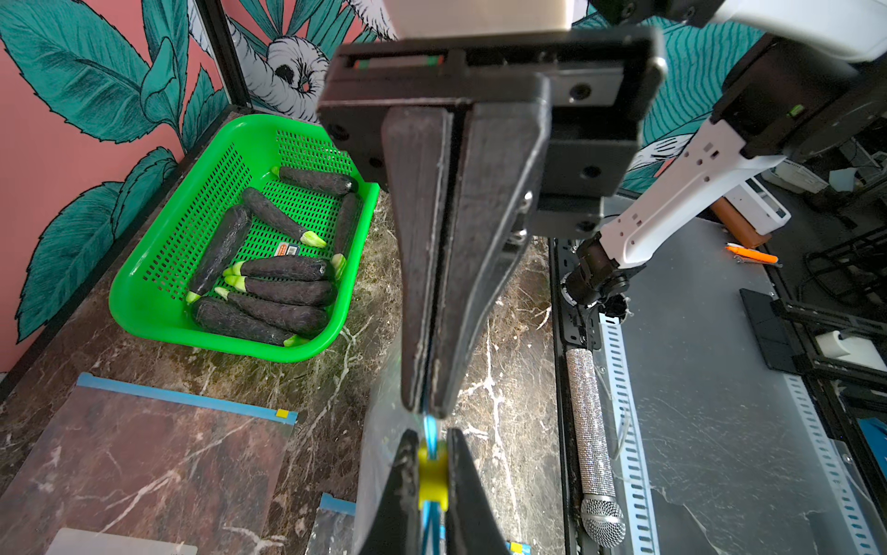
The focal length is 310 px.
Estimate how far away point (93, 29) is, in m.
0.43
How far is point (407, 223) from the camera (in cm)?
8.3
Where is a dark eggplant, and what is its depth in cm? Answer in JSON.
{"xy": [232, 230], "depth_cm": 49.1}
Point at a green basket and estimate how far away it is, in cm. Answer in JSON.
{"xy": [260, 141], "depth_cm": 55.7}
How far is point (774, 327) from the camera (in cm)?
64.4
